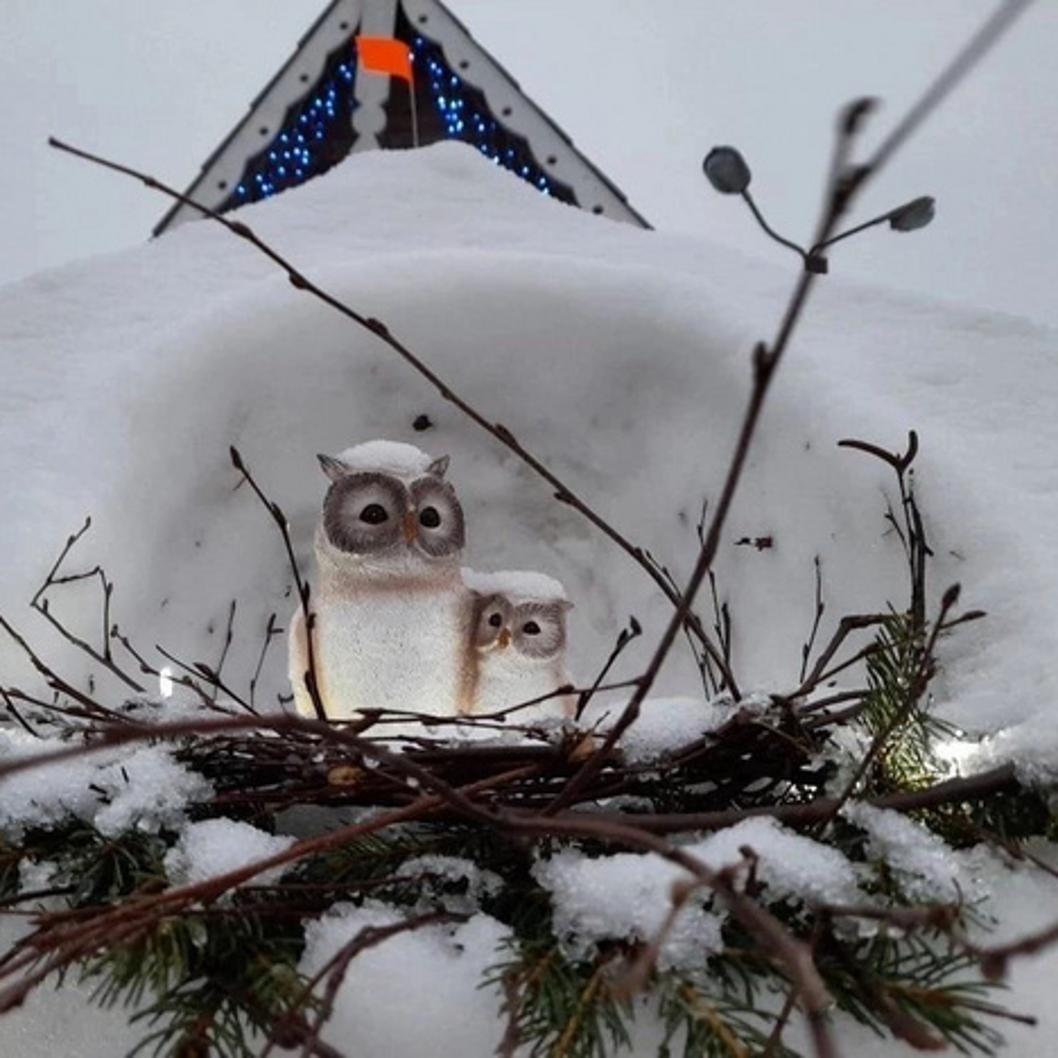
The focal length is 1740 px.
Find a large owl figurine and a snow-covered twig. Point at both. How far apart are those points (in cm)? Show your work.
Large owl figurine: at (387, 588), depth: about 141.1 cm
Snow-covered twig: at (444, 387), depth: about 109.9 cm
Gap in the image plane: about 14.3 cm
Depth gap = 141.1 - 109.9 = 31.2 cm
Distance = sqrt(gap in the image plane^2 + depth gap^2) = sqrt(14.3^2 + 31.2^2) = 34.3 cm
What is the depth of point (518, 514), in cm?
168.1
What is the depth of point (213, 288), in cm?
163.0
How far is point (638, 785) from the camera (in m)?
1.073
